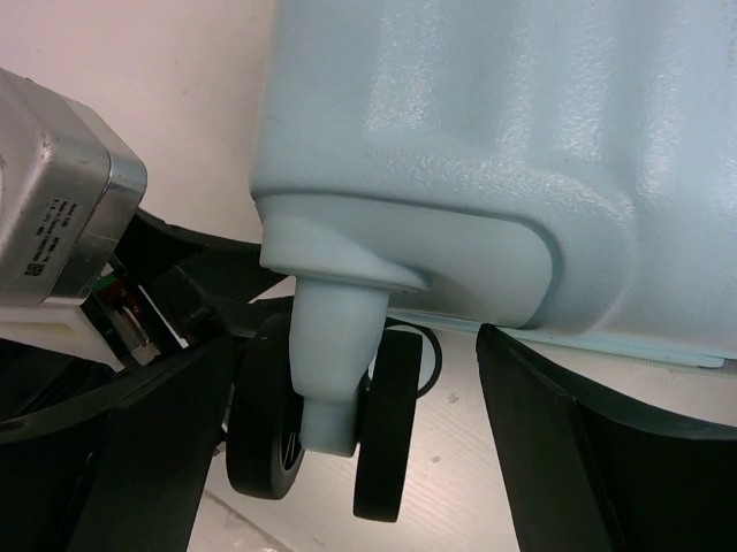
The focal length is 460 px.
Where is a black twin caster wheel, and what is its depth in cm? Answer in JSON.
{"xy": [265, 451], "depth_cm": 12.3}
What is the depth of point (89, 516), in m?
0.07
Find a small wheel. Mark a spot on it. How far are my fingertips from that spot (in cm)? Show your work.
Where the fingertips would meet: at (354, 338), depth ≈ 14.9 cm
Small wheel: at (387, 420), depth ≈ 12.2 cm
Forward = object depth - fingertip depth = 12.2 - 14.9 = -2.7 cm
Right of the fingertips ≈ 1.0 cm
Down from the fingertips ≈ 1.9 cm
Total distance = sqrt(forward^2 + right^2 + down^2) = sqrt((-2.7)^2 + 1.0^2 + 1.9^2) = 3.4 cm
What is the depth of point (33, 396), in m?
0.14
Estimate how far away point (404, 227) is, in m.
0.10
